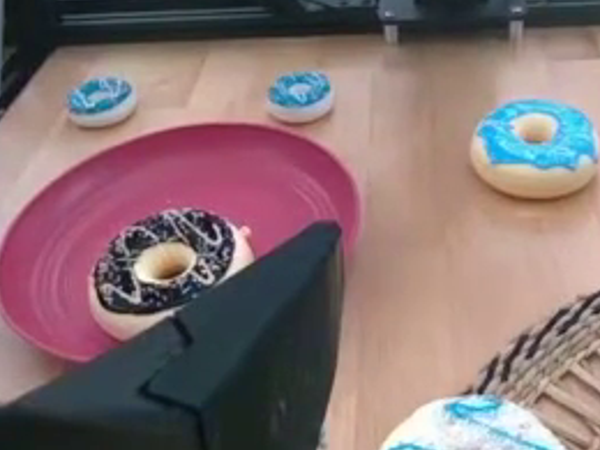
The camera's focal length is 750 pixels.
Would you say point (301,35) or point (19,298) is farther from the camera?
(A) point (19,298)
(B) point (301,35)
(B) point (301,35)
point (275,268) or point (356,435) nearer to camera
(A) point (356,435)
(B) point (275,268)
(B) point (275,268)
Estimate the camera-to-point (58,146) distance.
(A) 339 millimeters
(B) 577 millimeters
(B) 577 millimeters
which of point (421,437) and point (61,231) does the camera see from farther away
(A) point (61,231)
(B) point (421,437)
(A) point (61,231)
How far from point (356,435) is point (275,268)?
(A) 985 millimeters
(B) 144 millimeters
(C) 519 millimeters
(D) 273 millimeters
(D) 273 millimeters
